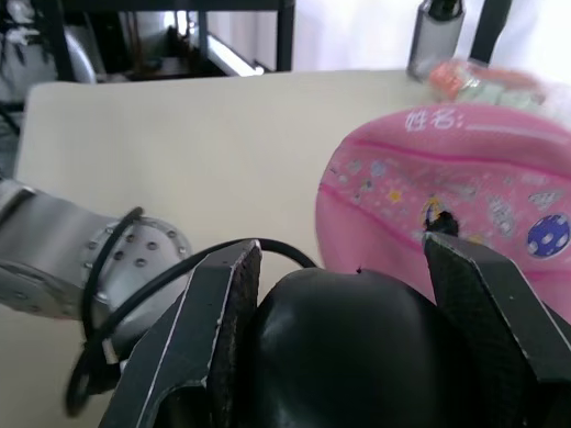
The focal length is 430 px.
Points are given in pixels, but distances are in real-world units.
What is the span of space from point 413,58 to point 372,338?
2.695 ft

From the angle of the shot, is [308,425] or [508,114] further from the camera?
[508,114]

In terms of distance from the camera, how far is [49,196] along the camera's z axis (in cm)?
24.5

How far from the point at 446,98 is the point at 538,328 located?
2.163 ft

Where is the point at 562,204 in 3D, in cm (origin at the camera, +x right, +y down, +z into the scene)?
(14.9, -0.5, 22.2)

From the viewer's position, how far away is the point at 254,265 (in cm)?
9.2

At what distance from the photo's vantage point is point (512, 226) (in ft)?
0.782

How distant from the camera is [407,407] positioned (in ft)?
0.194

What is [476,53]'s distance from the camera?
92.9cm

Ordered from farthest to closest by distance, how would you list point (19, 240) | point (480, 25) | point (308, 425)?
point (480, 25)
point (19, 240)
point (308, 425)

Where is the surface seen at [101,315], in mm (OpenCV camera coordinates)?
(-93, 51, 217)

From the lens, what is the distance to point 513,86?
63.2cm

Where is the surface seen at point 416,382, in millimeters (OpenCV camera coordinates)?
(19, 25, 62)

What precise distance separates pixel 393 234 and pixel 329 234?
4.0 cm

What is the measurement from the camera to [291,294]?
7.7 cm

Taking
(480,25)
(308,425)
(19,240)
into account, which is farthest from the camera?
(480,25)

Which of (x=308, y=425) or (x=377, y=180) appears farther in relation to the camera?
(x=377, y=180)

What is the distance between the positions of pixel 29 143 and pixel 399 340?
0.565 metres

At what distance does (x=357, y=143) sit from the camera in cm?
28.5

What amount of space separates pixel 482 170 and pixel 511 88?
45.8 centimetres

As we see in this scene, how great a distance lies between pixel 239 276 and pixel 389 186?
0.702 feet

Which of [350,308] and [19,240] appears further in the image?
[19,240]

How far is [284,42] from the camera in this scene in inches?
56.87
